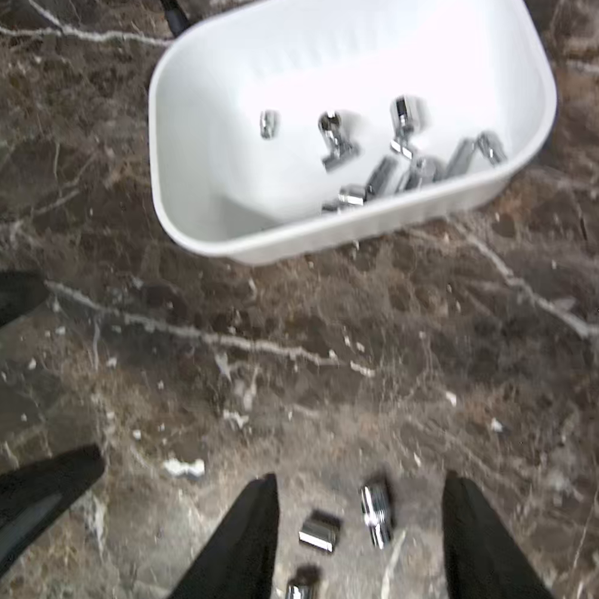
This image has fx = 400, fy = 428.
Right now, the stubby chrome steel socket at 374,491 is 15.8 cm from the gripper tips.
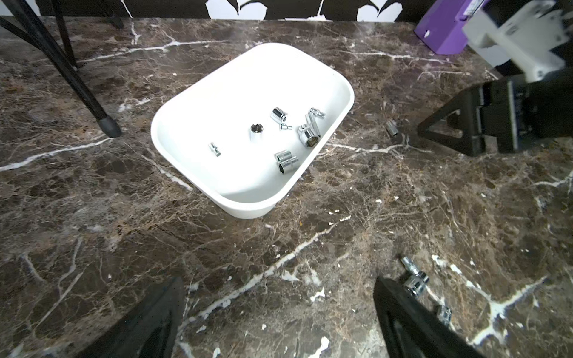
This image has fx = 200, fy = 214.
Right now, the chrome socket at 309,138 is 22.2 cm from the gripper tips.
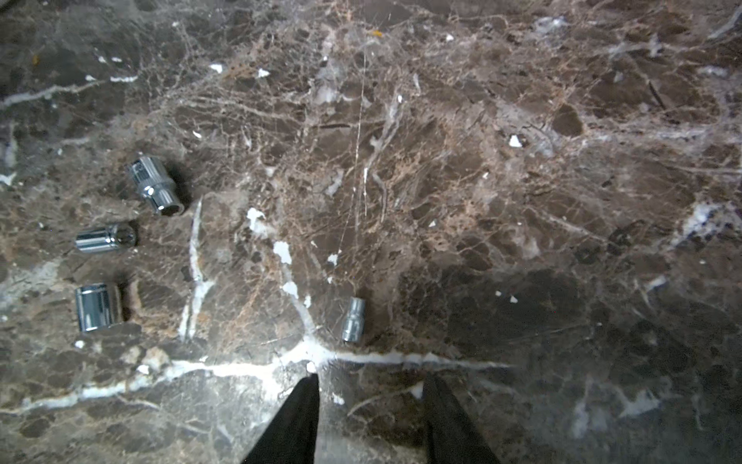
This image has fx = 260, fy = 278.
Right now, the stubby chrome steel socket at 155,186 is 14.1 cm from the gripper tips.
